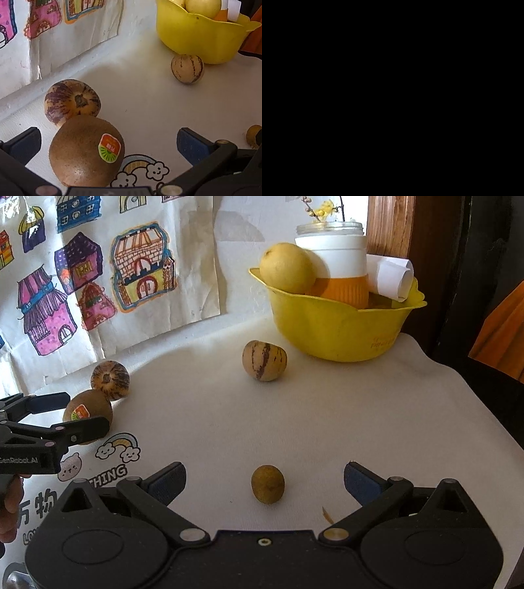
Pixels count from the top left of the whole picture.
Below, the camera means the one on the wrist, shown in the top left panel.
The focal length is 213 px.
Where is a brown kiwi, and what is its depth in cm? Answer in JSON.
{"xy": [86, 150], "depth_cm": 13.8}
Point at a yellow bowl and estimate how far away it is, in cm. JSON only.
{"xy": [198, 37], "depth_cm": 31.2}
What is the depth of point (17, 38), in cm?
17.3
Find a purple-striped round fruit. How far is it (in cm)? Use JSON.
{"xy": [72, 101], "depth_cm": 18.7}
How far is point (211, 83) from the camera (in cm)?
31.6
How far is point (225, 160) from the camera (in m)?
0.074
